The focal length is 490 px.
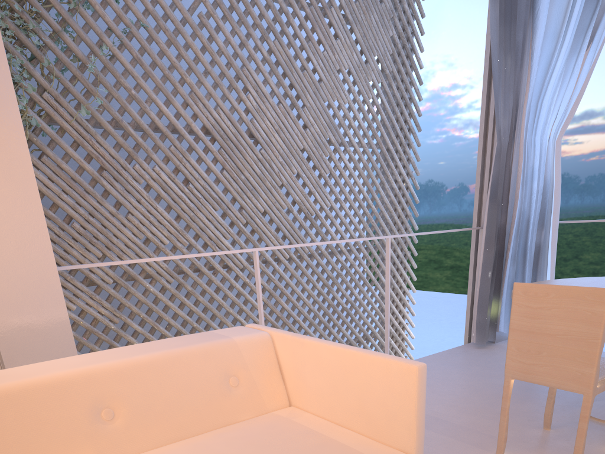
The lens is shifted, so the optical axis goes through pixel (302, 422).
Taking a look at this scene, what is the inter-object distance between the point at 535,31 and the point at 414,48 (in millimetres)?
2650

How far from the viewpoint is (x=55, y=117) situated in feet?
7.62

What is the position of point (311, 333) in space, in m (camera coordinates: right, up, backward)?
(0.07, 0.70, -3.84)

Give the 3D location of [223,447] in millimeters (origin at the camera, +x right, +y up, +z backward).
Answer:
(-132, -41, -810)

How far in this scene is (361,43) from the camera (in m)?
3.49

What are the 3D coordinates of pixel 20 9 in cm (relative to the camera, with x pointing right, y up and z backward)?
(-118, 174, -204)

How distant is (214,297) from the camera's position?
3.16m

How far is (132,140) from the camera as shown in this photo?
3.75 m

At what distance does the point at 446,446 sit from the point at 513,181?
1310 millimetres

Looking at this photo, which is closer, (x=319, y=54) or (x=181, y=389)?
(x=181, y=389)

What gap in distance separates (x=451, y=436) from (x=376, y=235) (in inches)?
131

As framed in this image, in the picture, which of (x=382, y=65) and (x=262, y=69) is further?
(x=382, y=65)

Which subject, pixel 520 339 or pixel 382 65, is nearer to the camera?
pixel 520 339

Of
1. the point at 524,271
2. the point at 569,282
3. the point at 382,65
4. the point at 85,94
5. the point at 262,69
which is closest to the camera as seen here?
the point at 569,282

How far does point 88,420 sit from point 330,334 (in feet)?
11.2

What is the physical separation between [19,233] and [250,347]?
1.75 feet

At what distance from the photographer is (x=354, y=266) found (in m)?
4.00

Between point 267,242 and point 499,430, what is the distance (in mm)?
2614

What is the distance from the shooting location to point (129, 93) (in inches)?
99.6

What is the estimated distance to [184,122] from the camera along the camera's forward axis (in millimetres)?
3940

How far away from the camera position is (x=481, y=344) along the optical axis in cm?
208

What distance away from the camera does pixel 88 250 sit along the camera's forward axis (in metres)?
2.62

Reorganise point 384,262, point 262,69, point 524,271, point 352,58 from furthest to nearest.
1. point 384,262
2. point 352,58
3. point 262,69
4. point 524,271
